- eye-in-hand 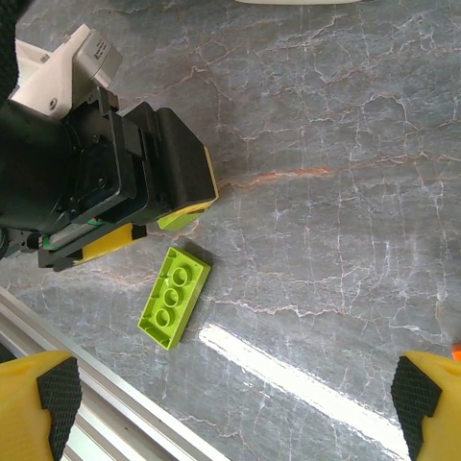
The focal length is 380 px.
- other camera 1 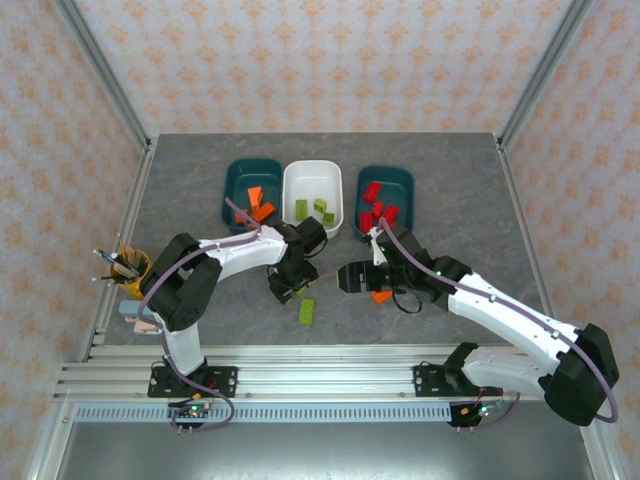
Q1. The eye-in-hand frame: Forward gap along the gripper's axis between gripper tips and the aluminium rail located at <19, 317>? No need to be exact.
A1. About 8 in.

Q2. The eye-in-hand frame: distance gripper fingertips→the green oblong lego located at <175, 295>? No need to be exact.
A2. roughly 7 in

